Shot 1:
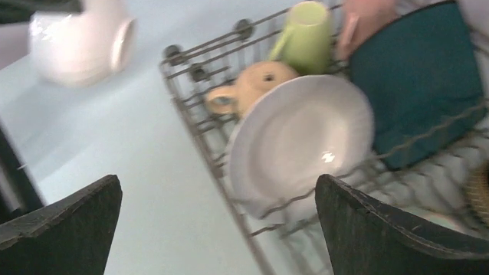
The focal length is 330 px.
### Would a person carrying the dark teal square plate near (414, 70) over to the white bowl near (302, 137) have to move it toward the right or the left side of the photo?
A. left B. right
A

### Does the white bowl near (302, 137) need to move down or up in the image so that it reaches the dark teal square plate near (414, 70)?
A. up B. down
A

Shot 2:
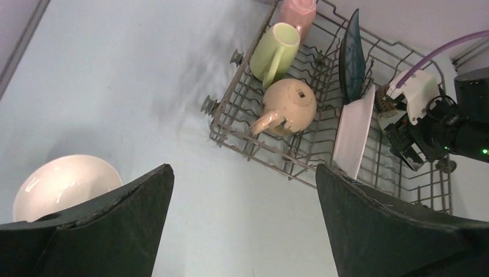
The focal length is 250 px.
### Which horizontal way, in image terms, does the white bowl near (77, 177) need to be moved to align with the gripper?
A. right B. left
A

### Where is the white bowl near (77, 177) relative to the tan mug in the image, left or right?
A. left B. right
A

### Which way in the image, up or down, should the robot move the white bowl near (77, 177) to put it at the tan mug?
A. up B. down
A

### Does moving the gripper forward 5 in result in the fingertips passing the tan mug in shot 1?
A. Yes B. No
B

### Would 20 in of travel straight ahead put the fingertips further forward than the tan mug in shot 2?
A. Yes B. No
A

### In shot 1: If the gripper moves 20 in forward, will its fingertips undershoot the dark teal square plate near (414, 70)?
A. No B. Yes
A

